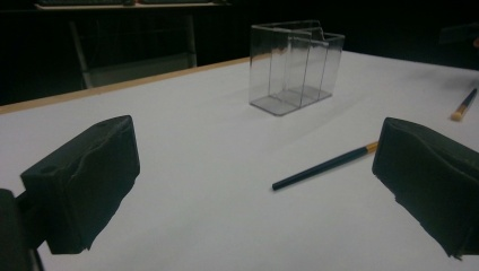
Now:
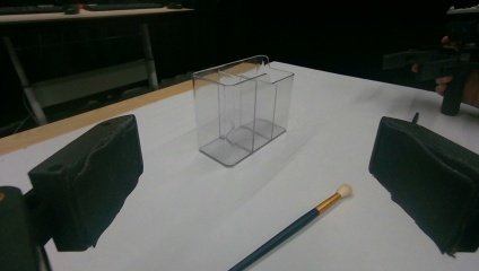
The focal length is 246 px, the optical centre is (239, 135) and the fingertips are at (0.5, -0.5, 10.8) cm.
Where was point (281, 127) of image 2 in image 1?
[328, 92]
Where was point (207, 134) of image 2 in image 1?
[257, 93]
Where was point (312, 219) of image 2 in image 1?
[358, 156]
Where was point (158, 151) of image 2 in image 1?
[211, 103]
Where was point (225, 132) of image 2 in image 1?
[274, 92]
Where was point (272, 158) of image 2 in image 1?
[318, 116]
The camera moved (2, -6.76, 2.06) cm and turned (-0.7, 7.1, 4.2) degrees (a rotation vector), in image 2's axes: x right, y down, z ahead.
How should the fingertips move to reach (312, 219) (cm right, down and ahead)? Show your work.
Match in image 1: (358, 156)
Lens distortion: small
With the camera's turn undone = (358, 156) rotated by (0.7, -7.1, -4.2) degrees = (323, 145)
Parallax in y = 145 − 219 = -74 px
Pixels from centre = 145 − 135 = 10 px
Depth = (focal length × move down − pixels from centre × move ahead) ÷ parallax = (246 × (-6.76) − 10 × 2.06) ÷ (-74) = (-1662.96 − 20.6) ÷ (-74) = -1683.56 ÷ (-74) = 22.8 cm
Right of the camera = (x − centre x) × depth ÷ focal length = (312 − 239) × 22.8 ÷ 246 = 6.8 cm
Down from the camera = (y − centre y) × depth ÷ focal length = (219 − 135) × 22.8 ÷ 246 = 7.8 cm
Offset = (right, down, depth) − fingertips = (6.8, 7.8, 22.8) − (0.5, -0.5, 10.8) = (6.3, 8.3, 12.0) cm
Is that point where the fingertips would close? no
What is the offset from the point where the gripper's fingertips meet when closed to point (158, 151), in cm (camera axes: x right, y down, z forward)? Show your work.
Match in image 1: (211, 103)
Lens distortion: small
With the camera's turn undone = (211, 103) rotated by (0.7, -7.1, -4.2) degrees = (177, 102)
Parallax in y = 102 − 151 = -49 px
Pixels from centre = 102 − 135 = -33 px
Depth = (focal length × move down − pixels from centre × move ahead) ÷ parallax = (246 × (-6.76) − (-33) × 2.06) ÷ (-49) = (-1662.96 − (-67.98)) ÷ (-49) = -1594.98 ÷ (-49) = 32.6 cm
Right of the camera = (x − centre x) × depth ÷ focal length = (158 − 239) × 32.6 ÷ 246 = -10.7 cm
Down from the camera = (y − centre y) × depth ÷ focal length = (151 − 135) × 32.6 ÷ 246 = 2.1 cm
Offset = (right, down, depth) − fingertips = (-10.7, 2.1, 32.6) − (0.5, -0.5, 10.8) = (-11.2, 2.6, 21.8) cm
Is that point where the fingertips would close? no
